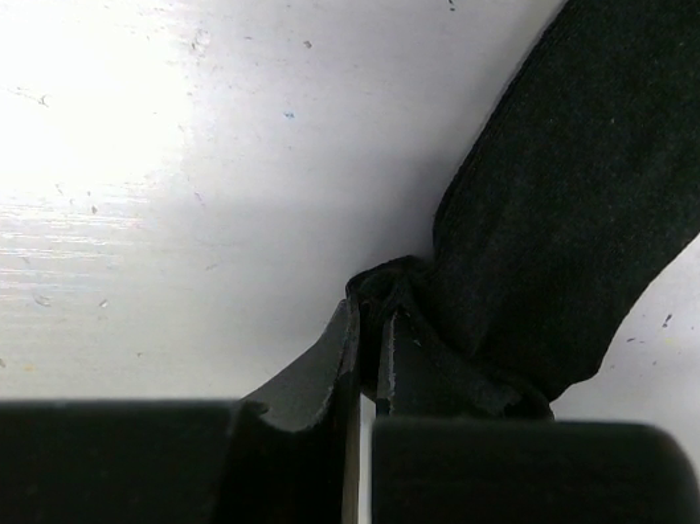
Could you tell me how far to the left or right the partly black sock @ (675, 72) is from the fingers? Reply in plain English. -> The TCP must translate sideways to align with the partly black sock, by 8.1 cm to the right.
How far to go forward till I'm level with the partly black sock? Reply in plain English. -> The along-axis distance from the fingertips to the partly black sock works out to 4.8 cm.
